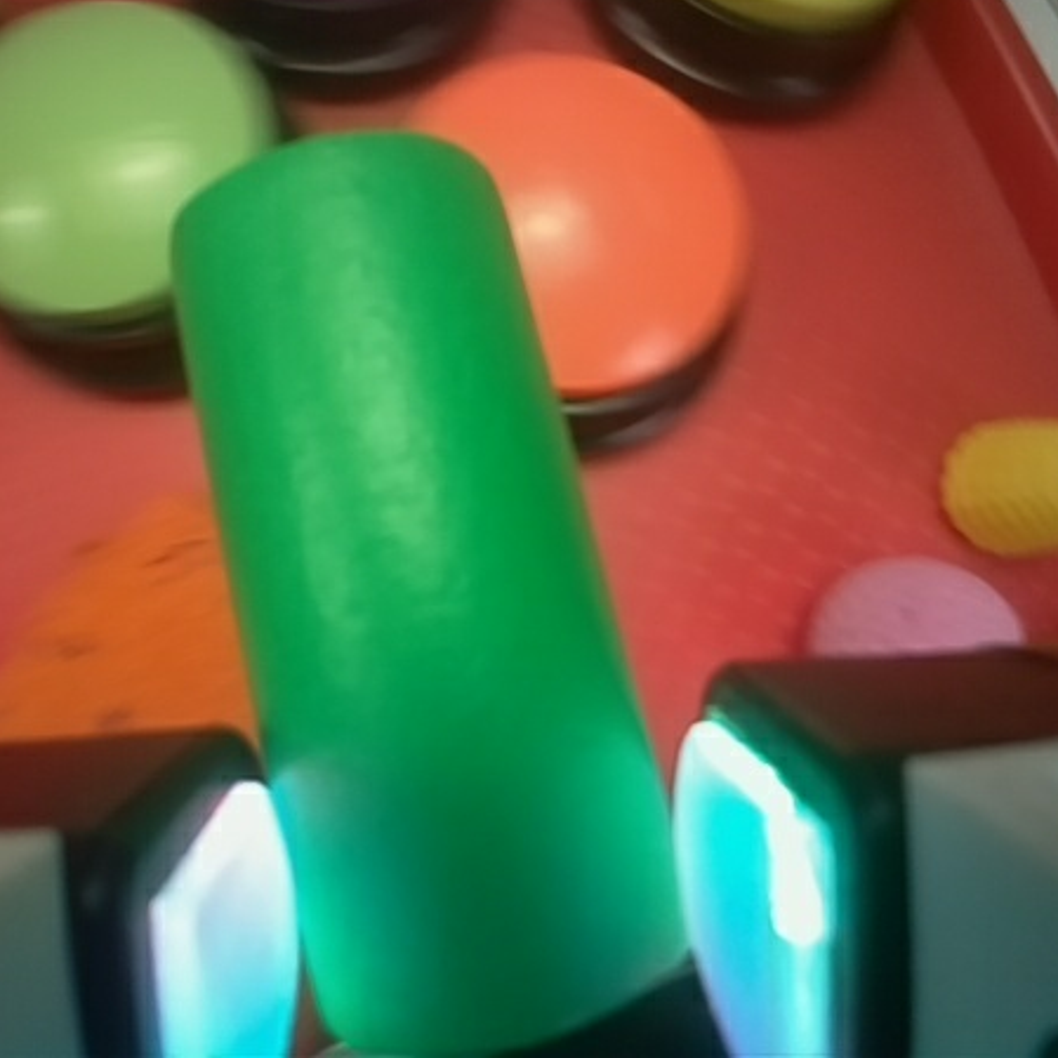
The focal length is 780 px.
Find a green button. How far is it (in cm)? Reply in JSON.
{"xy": [88, 151], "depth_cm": 14.9}
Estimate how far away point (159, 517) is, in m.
0.17
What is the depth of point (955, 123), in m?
0.20
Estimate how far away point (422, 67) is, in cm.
19.0
